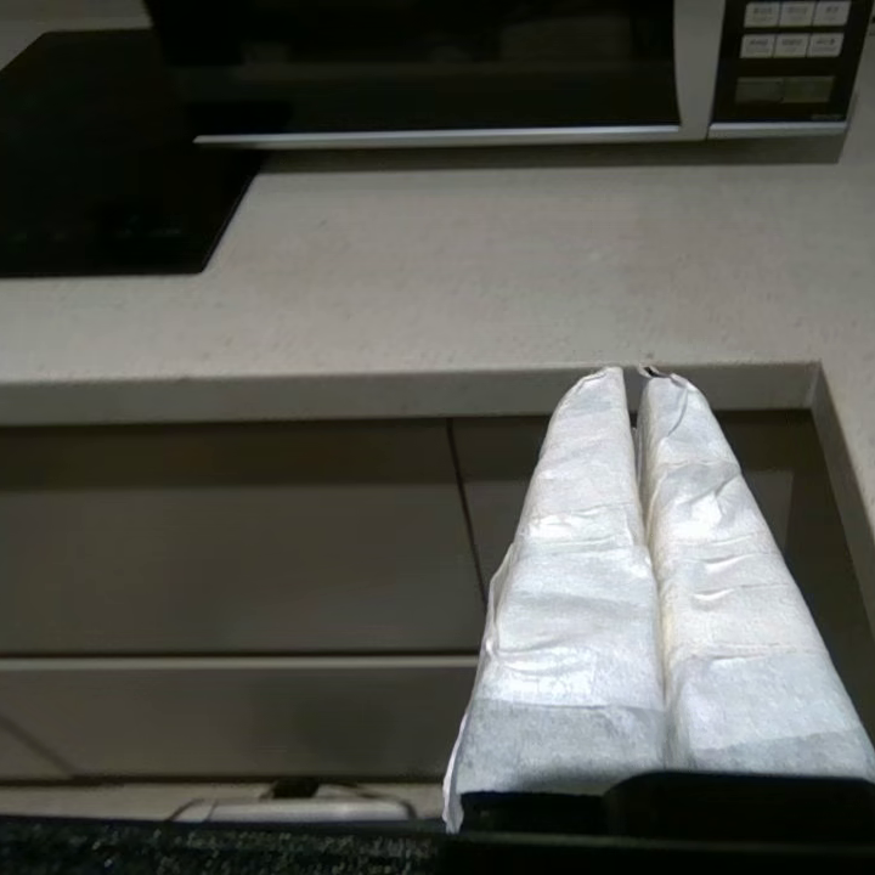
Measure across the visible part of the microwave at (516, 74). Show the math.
Physical span ≈ 47.4 cm
Edges: (170, 74), (854, 74)
Span in pixels = 854 - 170 = 684 px
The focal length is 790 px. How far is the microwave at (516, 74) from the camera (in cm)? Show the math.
Depth = focal length × physical span / span in pixels = 790 × 47.4 / 684 = 54.7 cm
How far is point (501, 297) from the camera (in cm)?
49.9
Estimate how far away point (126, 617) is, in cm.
69.8
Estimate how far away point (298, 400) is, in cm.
46.7
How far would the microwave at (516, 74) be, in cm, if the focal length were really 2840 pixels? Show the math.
Depth = focal length × physical span / span in pixels = 2840 × 47.4 / 684 = 196.8 cm
